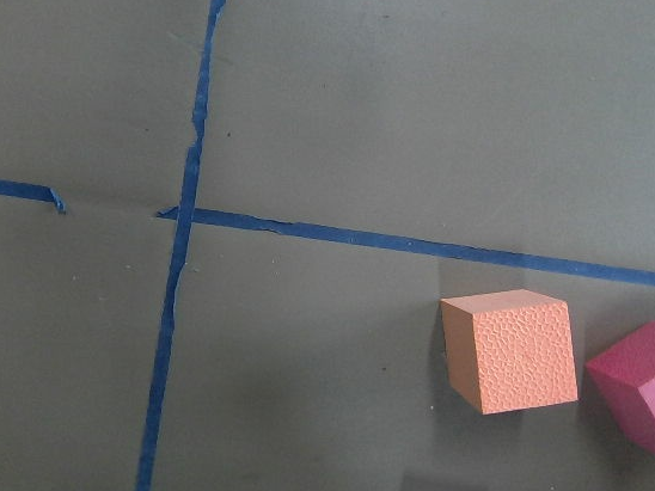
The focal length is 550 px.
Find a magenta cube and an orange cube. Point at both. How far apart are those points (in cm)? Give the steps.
Magenta cube: pixel (654, 388), depth: about 33.6 cm
Orange cube: pixel (508, 349), depth: about 32.6 cm
Offset in the image plane: about 9.6 cm
Depth offset = 33.6 - 32.6 = 1.0 cm
Total distance = sqrt(offset in the image plane^2 + depth offset^2) = sqrt(9.6^2 + 1.0^2) = 9.7 cm
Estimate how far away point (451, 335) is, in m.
0.37
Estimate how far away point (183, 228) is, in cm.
37.1
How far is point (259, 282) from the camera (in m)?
0.38
